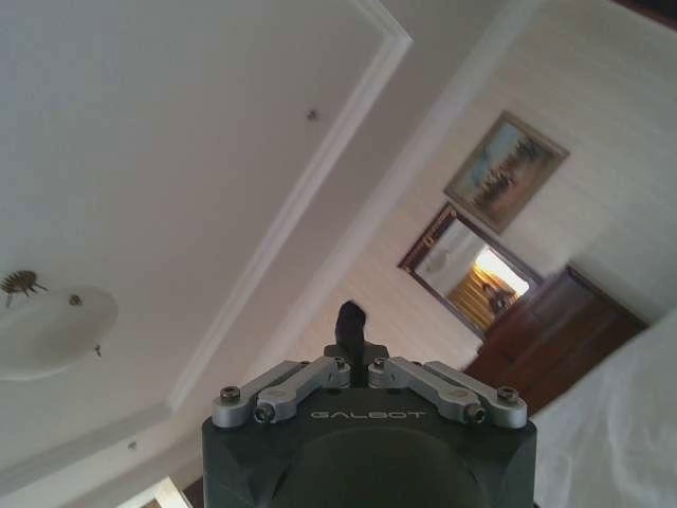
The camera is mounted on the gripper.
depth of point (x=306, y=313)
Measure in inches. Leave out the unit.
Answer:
171.7
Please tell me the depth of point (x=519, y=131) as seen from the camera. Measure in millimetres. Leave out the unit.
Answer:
3242
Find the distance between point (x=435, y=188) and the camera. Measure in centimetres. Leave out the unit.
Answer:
362.2
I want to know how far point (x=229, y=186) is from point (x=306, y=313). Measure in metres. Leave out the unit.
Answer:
2.108
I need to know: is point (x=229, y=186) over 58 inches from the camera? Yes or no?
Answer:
Yes
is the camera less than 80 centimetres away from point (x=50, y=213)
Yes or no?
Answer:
No
